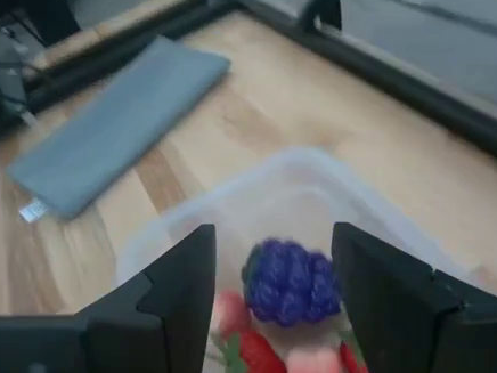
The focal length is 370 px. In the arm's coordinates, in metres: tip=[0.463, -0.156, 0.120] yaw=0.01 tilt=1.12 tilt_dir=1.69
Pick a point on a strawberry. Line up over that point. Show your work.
Strawberry: pixel (252, 359)
Going straight down, the gripper lands at: (307, 354)
Error right in the picture ≈ -0.023 m
Error up in the picture ≈ -0.009 m
Picture right, in the arm's axes = (cos(yaw), sin(yaw)) = (cos(0.01), sin(0.01)) = (1.000, 0.010)
Picture up, in the arm's axes = (-sin(yaw), cos(yaw)) = (-0.010, 1.000)
Move = error right · picture right + error up · picture up = -0.023 · (1.000, 0.010) + (-0.009) · (-0.010, 1.000) = (-0.023, -0.009) m
Goal = tip + move = (0.463, -0.156) + (-0.023, -0.009) = (0.440, -0.165) m
Length of the move = √((-0.023)² + (-0.009)²) = 0.025 m
Lined up before moving (within 0.02 m)? 0.025 ≥ 0.02, so no
